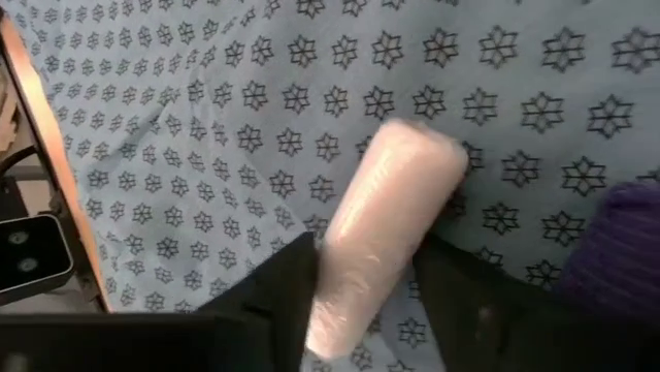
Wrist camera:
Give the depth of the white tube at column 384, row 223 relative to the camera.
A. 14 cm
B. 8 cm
B
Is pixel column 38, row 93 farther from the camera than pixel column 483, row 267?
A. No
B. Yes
B
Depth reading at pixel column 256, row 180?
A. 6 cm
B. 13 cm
B
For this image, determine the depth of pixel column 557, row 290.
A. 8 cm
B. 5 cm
A
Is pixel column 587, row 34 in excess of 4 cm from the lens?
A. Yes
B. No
A
